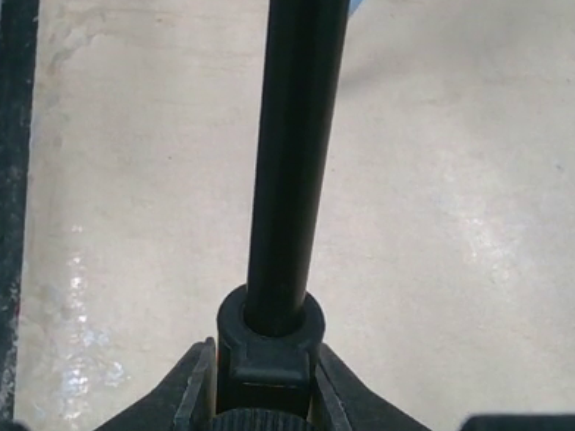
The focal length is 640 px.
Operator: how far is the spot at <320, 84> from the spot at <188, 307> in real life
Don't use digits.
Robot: twenty-eight centimetres
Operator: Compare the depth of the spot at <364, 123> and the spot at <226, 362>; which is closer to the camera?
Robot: the spot at <226, 362>
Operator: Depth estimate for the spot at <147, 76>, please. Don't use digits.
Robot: forty-two centimetres
